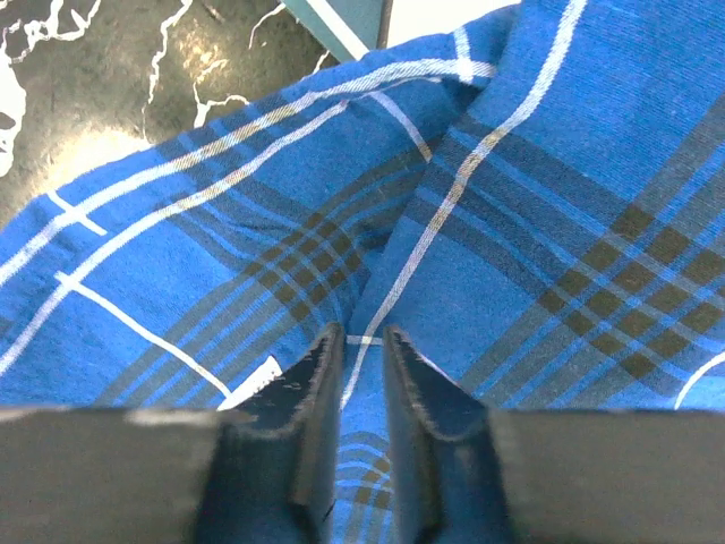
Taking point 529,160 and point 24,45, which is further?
point 24,45

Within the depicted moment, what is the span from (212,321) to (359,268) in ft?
0.20

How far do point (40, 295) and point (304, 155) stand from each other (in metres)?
0.10

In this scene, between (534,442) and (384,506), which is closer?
(534,442)

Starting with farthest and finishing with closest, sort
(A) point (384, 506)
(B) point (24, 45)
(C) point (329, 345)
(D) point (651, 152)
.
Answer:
(A) point (384, 506) → (B) point (24, 45) → (C) point (329, 345) → (D) point (651, 152)

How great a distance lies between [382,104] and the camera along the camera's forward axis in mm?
126

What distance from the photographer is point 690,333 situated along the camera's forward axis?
0.11 metres

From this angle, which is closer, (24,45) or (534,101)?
(534,101)

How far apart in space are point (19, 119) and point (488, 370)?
0.583ft

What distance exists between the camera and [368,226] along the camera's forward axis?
0.511 ft

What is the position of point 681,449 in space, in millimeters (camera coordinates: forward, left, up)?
(32, -23, -13)

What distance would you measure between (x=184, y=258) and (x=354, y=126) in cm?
7.5

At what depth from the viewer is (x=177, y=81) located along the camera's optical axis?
15.1 centimetres

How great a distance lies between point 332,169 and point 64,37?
99mm

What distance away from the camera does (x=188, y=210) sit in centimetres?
14.0

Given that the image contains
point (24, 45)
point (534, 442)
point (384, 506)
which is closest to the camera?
point (534, 442)

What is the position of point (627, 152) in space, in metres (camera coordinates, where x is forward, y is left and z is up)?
(0.102, -0.060, 0.029)

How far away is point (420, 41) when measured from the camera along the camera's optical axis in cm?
9.8

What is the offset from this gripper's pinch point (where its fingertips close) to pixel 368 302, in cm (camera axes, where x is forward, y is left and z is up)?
(-0.8, -0.2, 1.1)

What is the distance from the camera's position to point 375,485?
0.19 meters

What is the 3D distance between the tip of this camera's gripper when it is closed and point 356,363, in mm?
11

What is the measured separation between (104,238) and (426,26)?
0.12 meters

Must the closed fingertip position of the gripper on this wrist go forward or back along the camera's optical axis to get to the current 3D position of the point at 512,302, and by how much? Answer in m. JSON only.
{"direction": "back", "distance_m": 0.020}

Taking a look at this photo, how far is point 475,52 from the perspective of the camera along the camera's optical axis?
97 millimetres

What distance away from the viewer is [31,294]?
14.3 cm

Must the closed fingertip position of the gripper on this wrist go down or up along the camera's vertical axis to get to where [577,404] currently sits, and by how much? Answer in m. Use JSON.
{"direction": "down", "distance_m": 0.018}

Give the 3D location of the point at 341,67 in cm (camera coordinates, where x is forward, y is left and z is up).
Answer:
(10.2, 0.6, 4.9)
